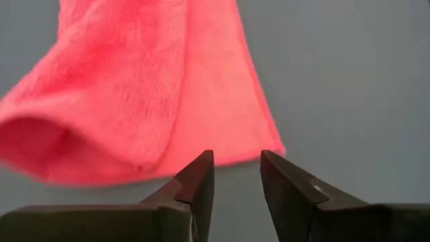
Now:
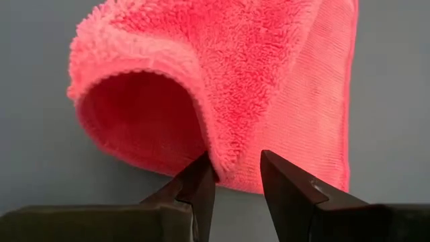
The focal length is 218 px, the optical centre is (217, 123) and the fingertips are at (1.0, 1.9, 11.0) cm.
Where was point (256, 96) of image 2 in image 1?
[160, 102]
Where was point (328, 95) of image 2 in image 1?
[230, 72]
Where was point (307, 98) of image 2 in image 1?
[211, 82]
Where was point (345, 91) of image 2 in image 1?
[247, 62]
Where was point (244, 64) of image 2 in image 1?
[142, 84]
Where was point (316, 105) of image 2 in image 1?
[223, 84]
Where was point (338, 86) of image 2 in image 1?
[239, 61]
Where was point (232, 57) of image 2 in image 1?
[130, 84]
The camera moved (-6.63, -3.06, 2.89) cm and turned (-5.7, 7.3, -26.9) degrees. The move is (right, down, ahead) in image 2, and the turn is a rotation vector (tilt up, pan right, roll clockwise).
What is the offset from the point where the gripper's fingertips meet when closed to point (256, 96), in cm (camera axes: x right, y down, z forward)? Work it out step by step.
In image 1: (160, 102)
Lens distortion: small
Corrected for the turn = (160, 102) rotated by (5.7, -7.3, 26.9) degrees = (151, 48)
Shift in x = 151 - 256 = -105 px
Pixels from centre = 151 - 217 = -66 px
Depth = (focal length × move right - pixels from centre × move ahead) / shift = (218 × (-6.63) - (-66) × 2.89) / (-105) = (-1445.34 - (-190.74)) / (-105) = -1254.6 / (-105) = 11.9 cm
Right of the camera = (x - centre x) × depth / focal length = (256 - 217) × 11.9 / 218 = 2.1 cm
Down from the camera = (y - centre y) × depth / focal length = (96 - 123) × 11.9 / 218 = -1.5 cm
Offset = (right, down, depth) - fingertips = (2.1, -1.5, 11.9) - (1.0, 1.9, 11.0) = (1.1, -3.4, 0.9) cm
If I closed now, would that point be between the fingertips? no
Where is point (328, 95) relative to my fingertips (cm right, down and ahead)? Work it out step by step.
In image 1: (230, 72)
Lens distortion: small
Corrected for the turn = (230, 72) rotated by (5.7, -7.3, 26.9) degrees = (230, 55)
Shift in x = 230 - 328 = -98 px
Pixels from centre = 230 - 217 = 13 px
Depth = (focal length × move right - pixels from centre × move ahead) / shift = (218 × (-6.63) - 13 × 2.89) / (-98) = (-1445.34 - 37.57) / (-98) = -1482.91 / (-98) = 15.1 cm
Right of the camera = (x - centre x) × depth / focal length = (328 - 217) × 15.1 / 218 = 7.7 cm
Down from the camera = (y - centre y) × depth / focal length = (95 - 123) × 15.1 / 218 = -1.9 cm
Offset = (right, down, depth) - fingertips = (7.7, -1.9, 15.1) - (1.0, 1.9, 11.0) = (6.7, -3.8, 4.1) cm
If I closed now, would that point be between the fingertips? no
